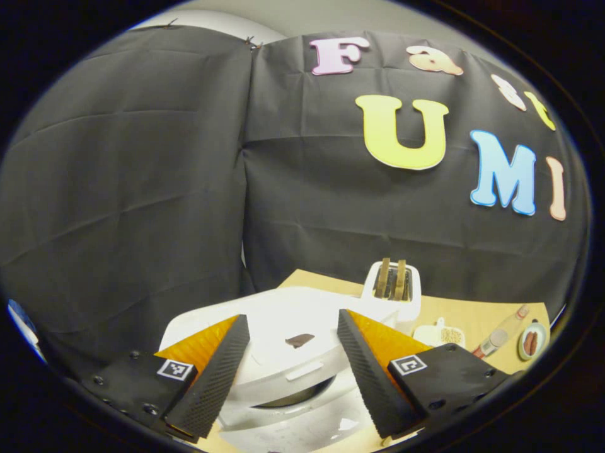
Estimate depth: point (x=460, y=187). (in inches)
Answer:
roughly 21.3 inches
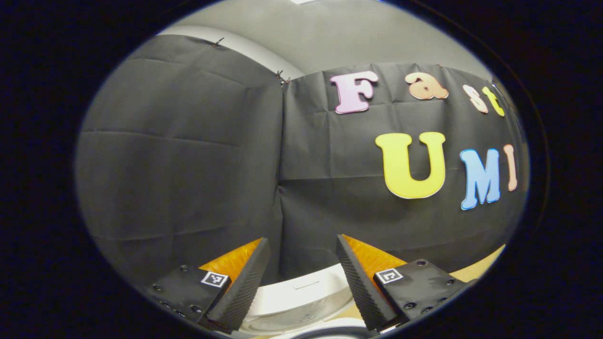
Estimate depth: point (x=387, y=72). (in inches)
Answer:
roughly 25.9 inches
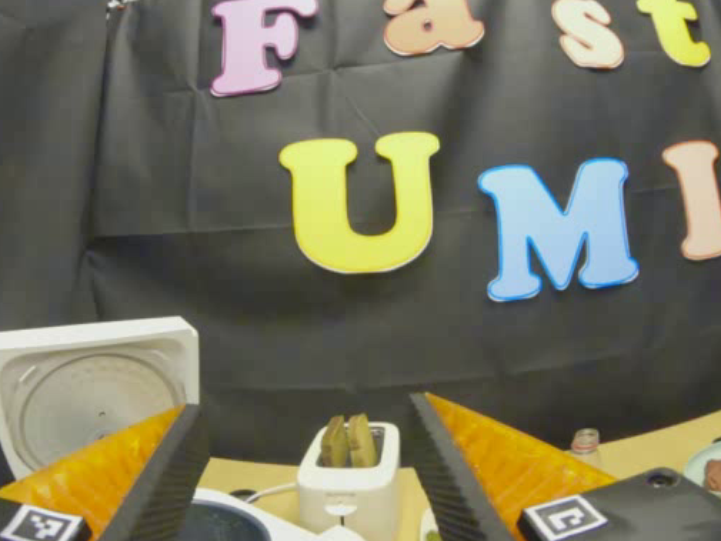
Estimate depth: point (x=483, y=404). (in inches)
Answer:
roughly 37.3 inches
